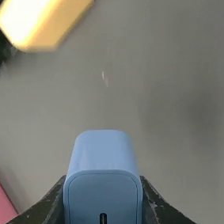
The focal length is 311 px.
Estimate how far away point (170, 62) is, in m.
0.183
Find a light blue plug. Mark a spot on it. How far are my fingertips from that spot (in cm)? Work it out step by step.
Where the fingertips would meet: pixel (105, 182), depth: about 14.9 cm
Light blue plug: pixel (103, 195), depth: about 10.8 cm
Forward = object depth - fingertip depth = 10.8 - 14.9 = -4.1 cm
Right of the fingertips: about 0.0 cm
Down from the fingertips: about -0.1 cm
Total distance = sqrt(forward^2 + right^2 + down^2) = sqrt((-4.1)^2 + 0.0^2 + (-0.1)^2) = 4.1 cm
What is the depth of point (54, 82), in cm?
22.3
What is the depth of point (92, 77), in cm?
20.8
